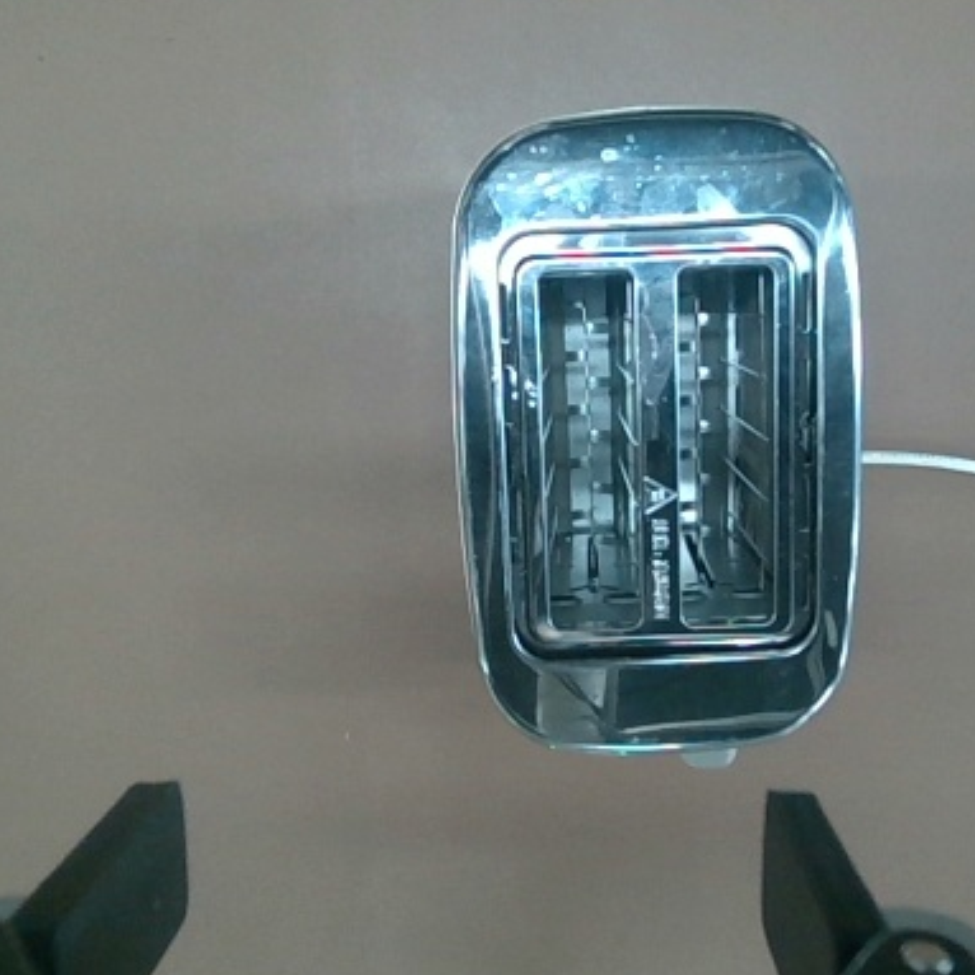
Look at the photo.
How far are the pincers' tips from the toaster at column 650, row 426? [cm] Tell me briefly. My estimate: 23.0 centimeters.
